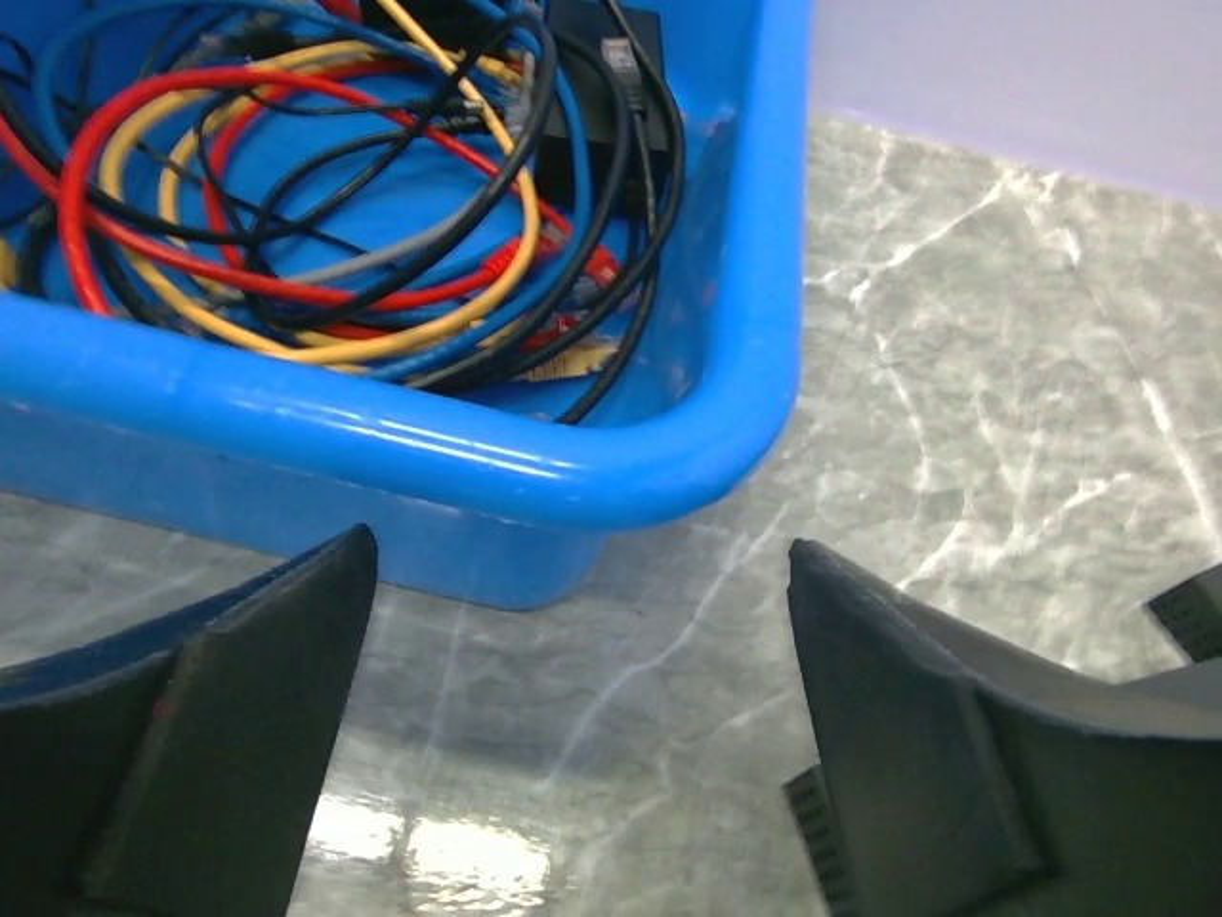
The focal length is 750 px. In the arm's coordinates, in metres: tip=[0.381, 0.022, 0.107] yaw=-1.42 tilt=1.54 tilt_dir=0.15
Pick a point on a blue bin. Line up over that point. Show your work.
Blue bin: pixel (493, 505)
Going straight down, the gripper lands at: (578, 552)
Error right in the picture ~ -0.016 m
Error up in the picture ~ -0.009 m (measured parallel to the ground, though from here the point appears above the landing spot)
Picture right, in the arm's axes = (cos(yaw), sin(yaw)) = (cos(-1.42), sin(-1.42)) = (0.150, -0.989)
Picture up, in the arm's axes = (-sin(yaw), cos(yaw)) = (0.989, 0.150)
Move = error right * picture right + error up * picture up = -0.016 * (0.150, -0.989) + (-0.009) * (0.989, 0.150) = (-0.011, 0.014) m
Target = tip + move = (0.381, 0.022) + (-0.011, 0.014) = (0.370, 0.036) m
Length of the move = sqrt((-0.011)**2 + 0.014**2) = 0.018 m
Lined up already (within 0.02 m)? 0.018 < 0.02, so yes
